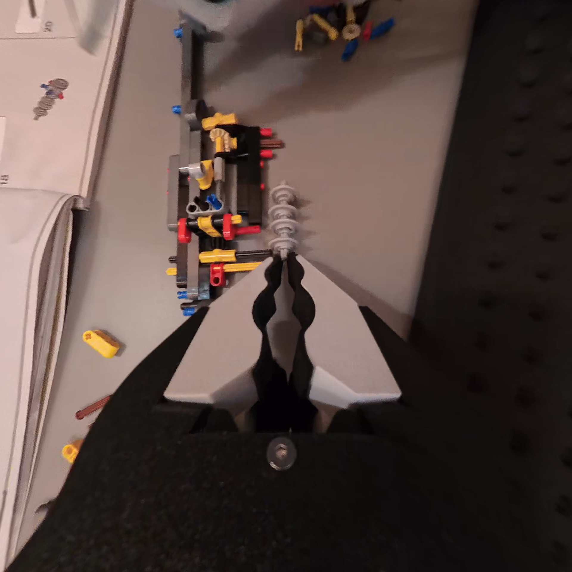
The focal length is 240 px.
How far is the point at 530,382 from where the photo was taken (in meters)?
0.119

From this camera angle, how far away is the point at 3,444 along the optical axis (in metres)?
0.154

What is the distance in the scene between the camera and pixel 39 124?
0.184 metres

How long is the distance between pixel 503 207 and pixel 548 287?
0.047 metres

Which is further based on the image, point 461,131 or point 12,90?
point 12,90

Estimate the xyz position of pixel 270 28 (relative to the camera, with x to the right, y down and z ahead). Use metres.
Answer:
(-0.011, -0.195, 0.181)

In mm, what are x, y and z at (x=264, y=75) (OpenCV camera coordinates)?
(-16, -155, 177)

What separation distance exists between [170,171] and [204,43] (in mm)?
110

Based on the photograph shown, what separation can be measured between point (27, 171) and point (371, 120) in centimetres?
25.4

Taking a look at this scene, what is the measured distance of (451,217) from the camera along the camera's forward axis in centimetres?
13.9

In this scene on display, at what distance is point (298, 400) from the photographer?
5.78 inches

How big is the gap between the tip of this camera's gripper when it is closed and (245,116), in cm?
11.5

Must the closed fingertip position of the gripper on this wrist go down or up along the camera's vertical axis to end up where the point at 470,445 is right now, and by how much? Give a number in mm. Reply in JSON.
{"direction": "down", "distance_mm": 51}

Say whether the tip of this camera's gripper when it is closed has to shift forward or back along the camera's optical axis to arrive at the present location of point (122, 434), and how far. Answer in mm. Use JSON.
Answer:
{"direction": "back", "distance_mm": 97}

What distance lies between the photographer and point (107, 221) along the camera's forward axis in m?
0.174

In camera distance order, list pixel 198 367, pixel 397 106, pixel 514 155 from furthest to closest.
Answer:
pixel 397 106
pixel 514 155
pixel 198 367

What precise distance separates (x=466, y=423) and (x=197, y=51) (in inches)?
10.70

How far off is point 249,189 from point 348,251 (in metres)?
0.077

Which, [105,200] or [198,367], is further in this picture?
[105,200]

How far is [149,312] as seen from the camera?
163mm

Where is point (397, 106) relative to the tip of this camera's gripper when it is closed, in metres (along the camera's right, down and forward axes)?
(0.077, -0.109, 0.012)

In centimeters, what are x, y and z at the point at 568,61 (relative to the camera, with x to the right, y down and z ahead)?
(16.0, -12.7, 13.6)

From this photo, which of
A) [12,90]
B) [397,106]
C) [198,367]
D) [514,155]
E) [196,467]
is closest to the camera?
[196,467]

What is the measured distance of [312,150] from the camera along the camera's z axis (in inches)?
6.56

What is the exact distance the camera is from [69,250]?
0.174 metres

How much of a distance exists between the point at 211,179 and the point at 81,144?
0.108 m
